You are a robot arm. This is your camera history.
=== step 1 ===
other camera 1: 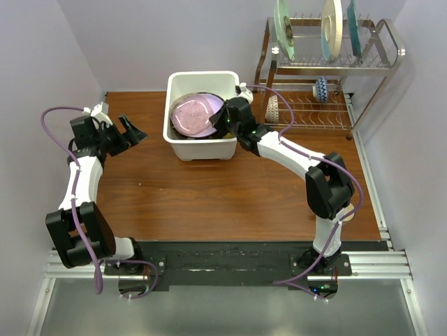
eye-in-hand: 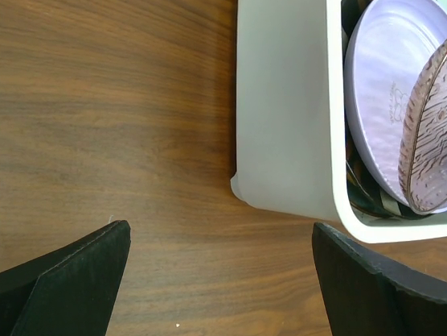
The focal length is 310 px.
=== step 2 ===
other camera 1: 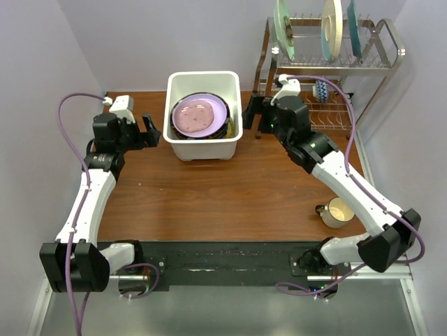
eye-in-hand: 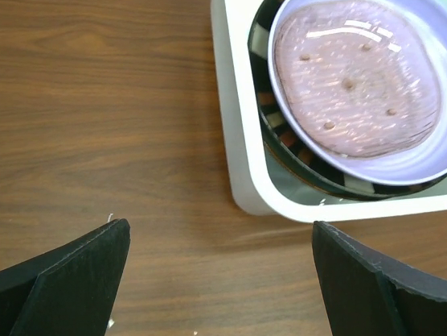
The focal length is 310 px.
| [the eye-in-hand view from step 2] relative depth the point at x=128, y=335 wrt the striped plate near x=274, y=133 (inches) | 2.9 |
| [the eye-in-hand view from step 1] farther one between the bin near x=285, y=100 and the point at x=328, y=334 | point at x=328, y=334 |
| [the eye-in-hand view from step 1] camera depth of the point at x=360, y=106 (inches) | 10.2 |
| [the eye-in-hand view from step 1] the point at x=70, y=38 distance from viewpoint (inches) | 11.0 |
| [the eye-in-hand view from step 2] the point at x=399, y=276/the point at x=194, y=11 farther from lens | point at x=194, y=11 |
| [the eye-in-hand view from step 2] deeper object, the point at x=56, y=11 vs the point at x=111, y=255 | point at x=56, y=11 |
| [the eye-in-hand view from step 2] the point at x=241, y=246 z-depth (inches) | 14.4 |
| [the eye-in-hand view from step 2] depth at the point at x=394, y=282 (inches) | 3.0 |
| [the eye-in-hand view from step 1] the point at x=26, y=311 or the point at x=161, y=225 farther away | point at x=161, y=225 |
